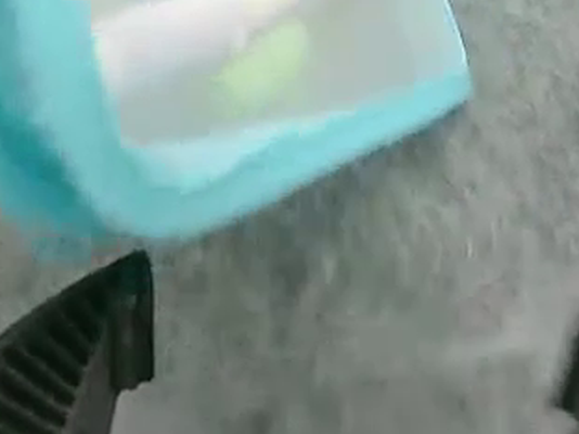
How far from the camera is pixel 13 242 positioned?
0.688 ft

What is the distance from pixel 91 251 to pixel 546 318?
141 mm

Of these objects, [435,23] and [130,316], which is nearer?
[130,316]

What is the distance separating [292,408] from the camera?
0.229 m

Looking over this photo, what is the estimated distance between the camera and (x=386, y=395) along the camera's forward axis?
0.240 meters

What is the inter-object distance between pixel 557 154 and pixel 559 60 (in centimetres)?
3.7

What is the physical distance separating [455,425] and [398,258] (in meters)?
0.049

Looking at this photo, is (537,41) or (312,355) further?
(537,41)

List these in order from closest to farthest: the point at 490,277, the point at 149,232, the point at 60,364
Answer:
the point at 60,364, the point at 149,232, the point at 490,277

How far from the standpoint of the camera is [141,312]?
4.85 inches

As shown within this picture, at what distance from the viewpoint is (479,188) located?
0.271 m

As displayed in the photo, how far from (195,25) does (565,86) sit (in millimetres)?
141

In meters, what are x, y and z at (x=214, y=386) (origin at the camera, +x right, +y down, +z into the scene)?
(-0.020, 0.044, 0.222)

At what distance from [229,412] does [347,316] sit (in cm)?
4.4

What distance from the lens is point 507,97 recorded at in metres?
0.285

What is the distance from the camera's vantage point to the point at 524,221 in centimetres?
27.4

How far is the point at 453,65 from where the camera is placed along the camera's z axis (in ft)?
0.899

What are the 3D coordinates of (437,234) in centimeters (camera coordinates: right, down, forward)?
(4.5, 0.5, 25.9)

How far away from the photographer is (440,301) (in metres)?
0.254

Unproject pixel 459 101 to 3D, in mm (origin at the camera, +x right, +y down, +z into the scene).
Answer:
(55, -38, 275)

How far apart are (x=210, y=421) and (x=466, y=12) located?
163mm

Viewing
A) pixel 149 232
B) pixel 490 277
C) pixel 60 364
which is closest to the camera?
pixel 60 364
